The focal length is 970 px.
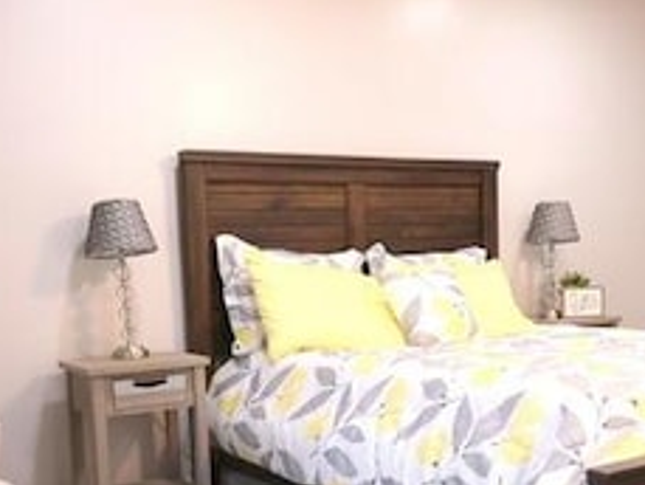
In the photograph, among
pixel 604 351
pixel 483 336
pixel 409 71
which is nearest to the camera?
pixel 604 351

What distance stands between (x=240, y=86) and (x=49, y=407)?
156 cm

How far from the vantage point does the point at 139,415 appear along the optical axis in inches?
157

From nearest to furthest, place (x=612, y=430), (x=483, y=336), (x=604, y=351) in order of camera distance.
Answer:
(x=612, y=430) < (x=604, y=351) < (x=483, y=336)

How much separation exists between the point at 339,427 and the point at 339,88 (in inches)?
74.7

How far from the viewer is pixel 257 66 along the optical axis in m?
4.34

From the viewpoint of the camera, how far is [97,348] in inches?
155

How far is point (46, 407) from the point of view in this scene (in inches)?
151

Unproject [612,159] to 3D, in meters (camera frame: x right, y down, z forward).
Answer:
(1.65, -0.46, 5.49)

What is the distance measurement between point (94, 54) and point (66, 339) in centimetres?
112

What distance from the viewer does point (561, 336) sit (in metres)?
3.82

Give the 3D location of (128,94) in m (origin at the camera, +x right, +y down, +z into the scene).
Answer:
(-0.76, -0.57, 4.06)

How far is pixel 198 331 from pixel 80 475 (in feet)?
2.44

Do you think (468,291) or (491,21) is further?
(491,21)

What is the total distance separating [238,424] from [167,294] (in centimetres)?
68

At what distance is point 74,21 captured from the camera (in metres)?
3.96

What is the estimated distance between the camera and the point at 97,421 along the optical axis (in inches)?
138

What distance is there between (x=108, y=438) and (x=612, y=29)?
11.8 feet

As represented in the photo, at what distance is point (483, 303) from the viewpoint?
4.14 m

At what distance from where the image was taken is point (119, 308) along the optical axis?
3.99 meters

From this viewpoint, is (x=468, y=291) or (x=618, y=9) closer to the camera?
(x=468, y=291)

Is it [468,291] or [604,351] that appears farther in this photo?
[468,291]

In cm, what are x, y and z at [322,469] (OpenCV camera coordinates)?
(0, 76, 319)
